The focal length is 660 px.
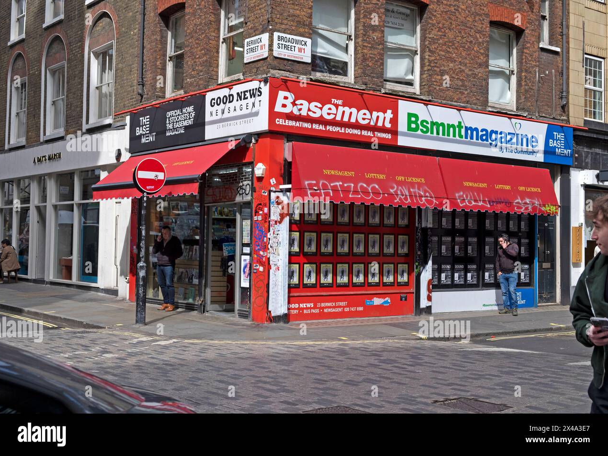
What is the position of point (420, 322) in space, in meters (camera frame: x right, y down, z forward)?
(2.56, 2.07, 14.59)

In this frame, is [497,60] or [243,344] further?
[497,60]

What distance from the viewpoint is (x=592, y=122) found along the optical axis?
66.6 ft

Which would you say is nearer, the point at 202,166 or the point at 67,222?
the point at 202,166

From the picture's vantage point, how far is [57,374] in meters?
2.69

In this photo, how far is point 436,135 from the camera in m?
16.3

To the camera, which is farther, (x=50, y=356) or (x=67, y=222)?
(x=67, y=222)

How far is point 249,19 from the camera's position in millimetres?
14531

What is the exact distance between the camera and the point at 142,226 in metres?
13.3

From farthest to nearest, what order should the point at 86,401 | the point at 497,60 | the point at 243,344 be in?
the point at 497,60 → the point at 243,344 → the point at 86,401

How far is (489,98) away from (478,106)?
1066mm

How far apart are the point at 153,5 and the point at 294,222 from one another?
7744mm

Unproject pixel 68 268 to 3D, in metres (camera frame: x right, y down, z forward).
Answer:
(-7.68, 1.33, 21.64)

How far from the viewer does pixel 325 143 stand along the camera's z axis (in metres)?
14.7

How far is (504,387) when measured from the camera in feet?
25.6

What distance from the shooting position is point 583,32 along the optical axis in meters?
20.2

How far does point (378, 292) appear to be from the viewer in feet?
51.4

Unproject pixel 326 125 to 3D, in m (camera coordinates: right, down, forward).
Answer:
(0.49, -2.25, 14.47)

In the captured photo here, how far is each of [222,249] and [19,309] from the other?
5059mm

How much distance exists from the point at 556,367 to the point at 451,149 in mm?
8229

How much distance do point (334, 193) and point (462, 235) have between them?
16.9 ft

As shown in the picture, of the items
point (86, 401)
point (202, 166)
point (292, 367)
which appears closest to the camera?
point (86, 401)

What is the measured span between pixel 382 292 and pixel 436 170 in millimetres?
3213
